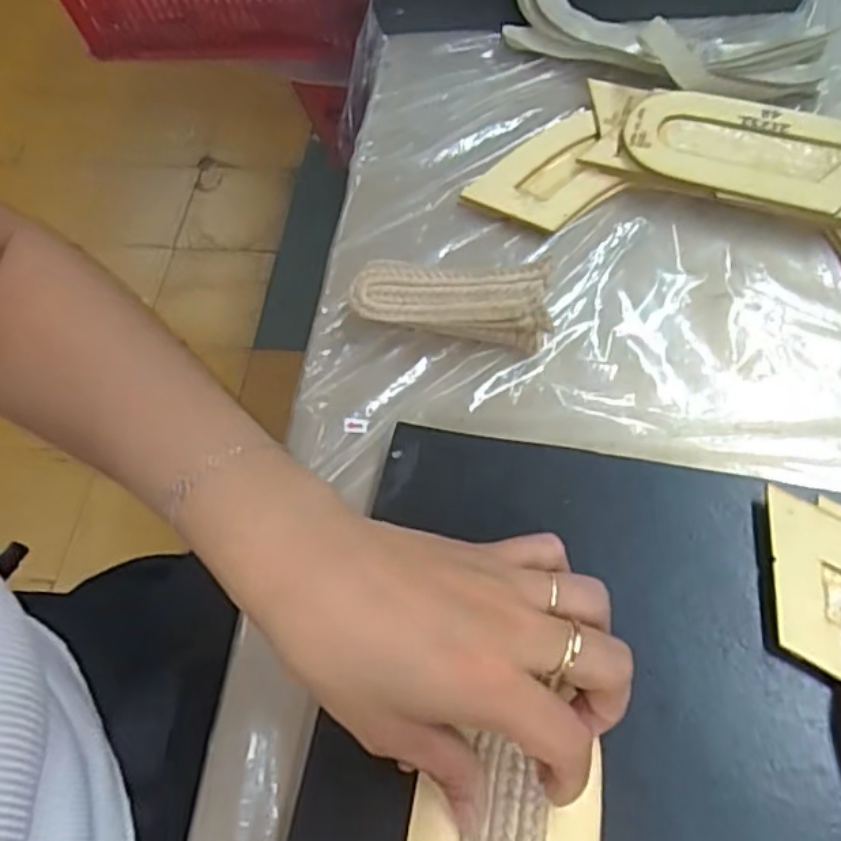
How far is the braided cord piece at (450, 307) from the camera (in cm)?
40.3
